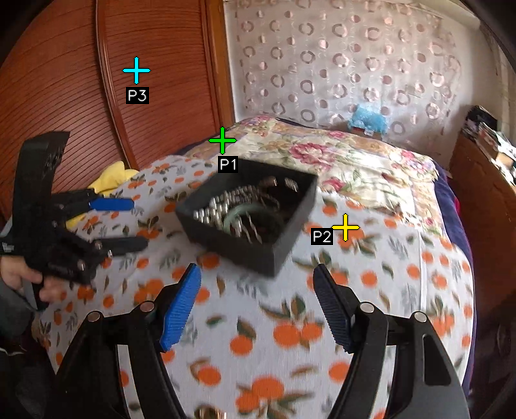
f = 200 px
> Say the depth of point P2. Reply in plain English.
Point P2 sits about 240 mm away.
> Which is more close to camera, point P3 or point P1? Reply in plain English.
Closer: point P3
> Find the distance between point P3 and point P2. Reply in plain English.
1061 mm
